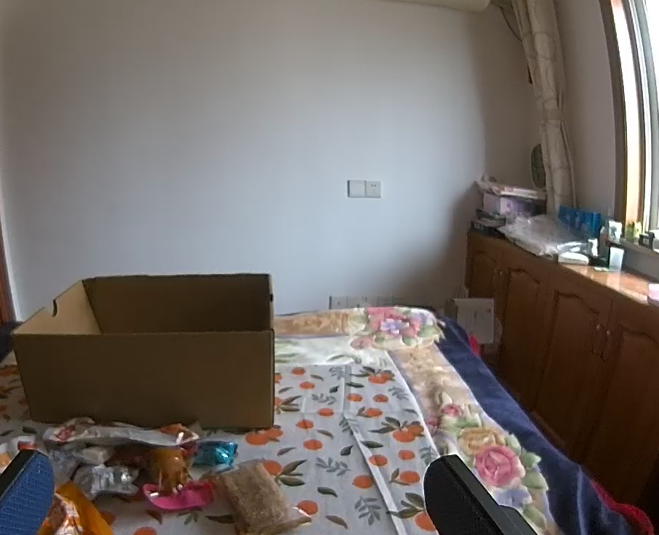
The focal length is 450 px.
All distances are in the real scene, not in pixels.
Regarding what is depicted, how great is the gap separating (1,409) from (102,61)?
2036mm

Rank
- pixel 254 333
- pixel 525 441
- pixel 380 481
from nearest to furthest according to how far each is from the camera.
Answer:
pixel 380 481
pixel 254 333
pixel 525 441

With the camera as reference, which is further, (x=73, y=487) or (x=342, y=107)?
(x=342, y=107)

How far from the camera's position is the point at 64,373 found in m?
0.420

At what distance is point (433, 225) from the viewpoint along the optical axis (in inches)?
91.95

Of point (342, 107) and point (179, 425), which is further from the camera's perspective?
point (342, 107)

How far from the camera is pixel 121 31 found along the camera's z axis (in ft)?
6.153

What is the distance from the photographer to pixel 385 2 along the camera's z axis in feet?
6.727

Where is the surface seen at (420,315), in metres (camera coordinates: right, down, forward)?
(0.323, 0.159, 1.547)

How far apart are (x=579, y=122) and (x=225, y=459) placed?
84.47 inches

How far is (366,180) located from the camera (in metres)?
2.235

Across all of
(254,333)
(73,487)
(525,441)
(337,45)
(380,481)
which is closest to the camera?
(73,487)

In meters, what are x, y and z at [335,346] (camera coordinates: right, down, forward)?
(0.021, 0.237, 1.345)

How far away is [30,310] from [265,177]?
150.3 cm

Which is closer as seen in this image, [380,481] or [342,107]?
[380,481]

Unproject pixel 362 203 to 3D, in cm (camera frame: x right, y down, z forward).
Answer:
(17.2, -32.2, 225.8)

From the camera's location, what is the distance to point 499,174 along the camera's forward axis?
2328 millimetres

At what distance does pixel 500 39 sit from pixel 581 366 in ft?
5.825

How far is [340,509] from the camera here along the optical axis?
35.7 cm

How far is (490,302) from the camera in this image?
6.899ft

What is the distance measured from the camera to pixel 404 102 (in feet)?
7.147

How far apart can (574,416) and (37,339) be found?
1.659 metres

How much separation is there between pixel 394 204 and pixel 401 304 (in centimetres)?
53.7
